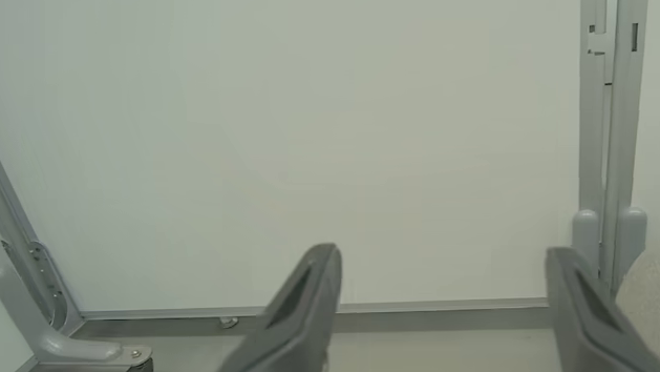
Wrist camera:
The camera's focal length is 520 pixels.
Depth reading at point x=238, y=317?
About 106.8 cm
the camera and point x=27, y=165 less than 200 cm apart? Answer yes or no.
Yes
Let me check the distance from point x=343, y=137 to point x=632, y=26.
About 42.3 cm
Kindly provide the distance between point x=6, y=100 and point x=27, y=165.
About 11.1 cm
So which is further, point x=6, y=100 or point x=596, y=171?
Point x=6, y=100
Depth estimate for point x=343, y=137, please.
About 78.4 cm
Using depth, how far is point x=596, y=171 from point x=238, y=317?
About 73.5 cm
